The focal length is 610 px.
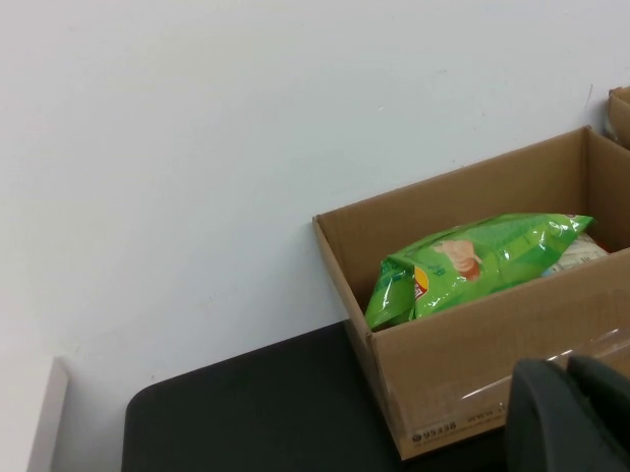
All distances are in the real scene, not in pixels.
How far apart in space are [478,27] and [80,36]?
1.174ft

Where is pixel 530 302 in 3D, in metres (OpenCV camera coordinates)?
(0.166, 0.052, 0.476)

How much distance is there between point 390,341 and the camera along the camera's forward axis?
46.7 centimetres

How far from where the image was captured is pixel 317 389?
25.59 inches

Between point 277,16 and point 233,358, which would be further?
point 233,358

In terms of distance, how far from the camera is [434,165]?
653mm

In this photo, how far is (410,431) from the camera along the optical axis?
52.4cm

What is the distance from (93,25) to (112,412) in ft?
1.432

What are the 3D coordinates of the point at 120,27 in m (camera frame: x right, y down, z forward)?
(-0.162, -0.173, 0.520)

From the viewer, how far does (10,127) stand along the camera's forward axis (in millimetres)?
539

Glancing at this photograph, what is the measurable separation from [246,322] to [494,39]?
398 mm

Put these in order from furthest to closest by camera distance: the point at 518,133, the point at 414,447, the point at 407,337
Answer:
1. the point at 518,133
2. the point at 414,447
3. the point at 407,337

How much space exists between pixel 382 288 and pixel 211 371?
26.6 centimetres

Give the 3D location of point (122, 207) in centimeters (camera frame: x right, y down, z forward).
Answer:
(-18.6, -2.8, 59.7)

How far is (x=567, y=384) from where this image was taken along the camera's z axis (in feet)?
0.319

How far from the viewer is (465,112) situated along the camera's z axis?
0.630 m

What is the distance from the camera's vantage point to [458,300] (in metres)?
0.501

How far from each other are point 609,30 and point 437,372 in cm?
39.4

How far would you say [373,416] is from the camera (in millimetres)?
599

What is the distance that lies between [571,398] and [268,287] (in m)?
0.601

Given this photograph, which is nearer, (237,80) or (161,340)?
(237,80)

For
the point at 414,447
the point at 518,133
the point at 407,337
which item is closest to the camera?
the point at 407,337

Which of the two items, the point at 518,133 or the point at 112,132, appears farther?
the point at 518,133
